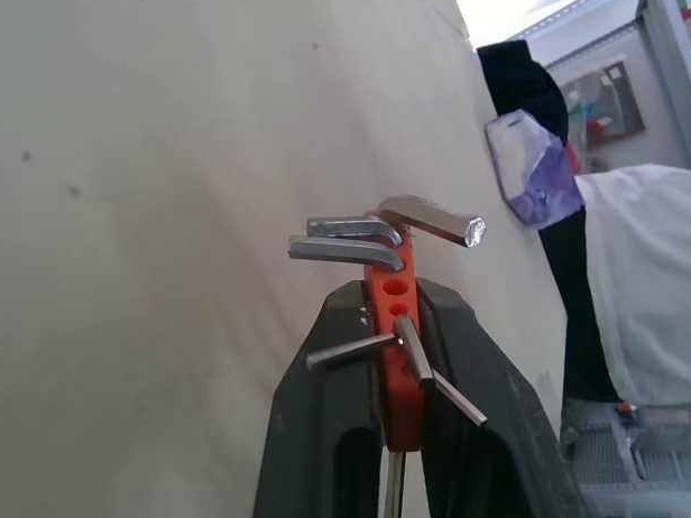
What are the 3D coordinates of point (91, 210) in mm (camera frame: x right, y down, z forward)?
(-44, -8, 75)

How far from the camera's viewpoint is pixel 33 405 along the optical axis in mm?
59

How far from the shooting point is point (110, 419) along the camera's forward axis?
0.07m

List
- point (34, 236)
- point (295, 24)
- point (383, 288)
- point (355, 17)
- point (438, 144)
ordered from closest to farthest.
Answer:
1. point (34, 236)
2. point (383, 288)
3. point (295, 24)
4. point (355, 17)
5. point (438, 144)

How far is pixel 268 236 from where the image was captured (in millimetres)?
116

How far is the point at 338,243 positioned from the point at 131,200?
0.133 feet

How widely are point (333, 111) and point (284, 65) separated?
1.14 inches

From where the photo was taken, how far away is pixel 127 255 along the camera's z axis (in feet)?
0.26

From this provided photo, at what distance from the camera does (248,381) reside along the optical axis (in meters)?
0.10

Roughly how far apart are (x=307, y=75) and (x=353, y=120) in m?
0.03

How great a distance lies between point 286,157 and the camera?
134 mm

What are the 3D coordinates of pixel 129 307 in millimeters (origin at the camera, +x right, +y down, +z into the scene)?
(-38, 9, 77)

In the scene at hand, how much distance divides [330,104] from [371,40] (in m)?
0.08

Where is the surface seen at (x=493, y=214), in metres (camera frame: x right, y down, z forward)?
(0.125, -0.037, 0.372)

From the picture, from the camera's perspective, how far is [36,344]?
61mm

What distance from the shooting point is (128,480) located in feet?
0.22

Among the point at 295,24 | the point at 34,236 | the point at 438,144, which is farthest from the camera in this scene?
the point at 438,144

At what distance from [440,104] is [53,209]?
0.970ft

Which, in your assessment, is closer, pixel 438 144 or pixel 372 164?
pixel 372 164

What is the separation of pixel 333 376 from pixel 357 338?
1.1cm

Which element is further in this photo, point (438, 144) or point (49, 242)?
point (438, 144)

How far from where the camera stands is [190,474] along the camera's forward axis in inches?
3.00

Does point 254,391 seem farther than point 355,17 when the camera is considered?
No
